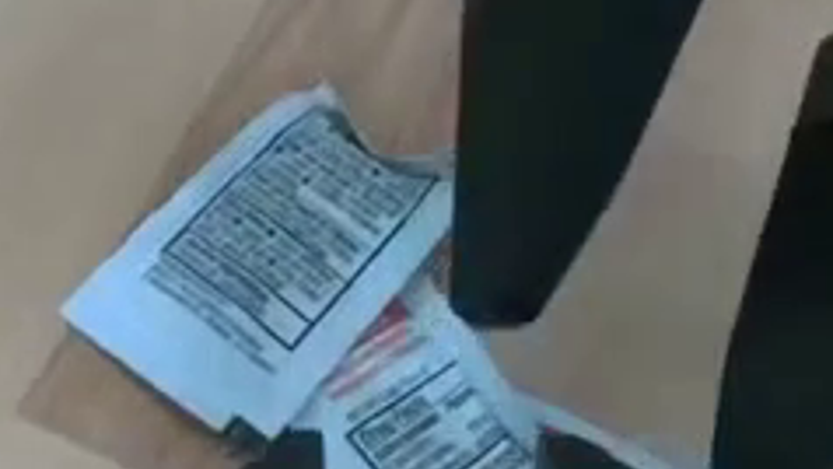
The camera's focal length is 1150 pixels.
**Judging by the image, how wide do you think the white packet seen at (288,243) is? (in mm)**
approx. 30 mm

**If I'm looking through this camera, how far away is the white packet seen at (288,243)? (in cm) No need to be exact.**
approx. 15 cm

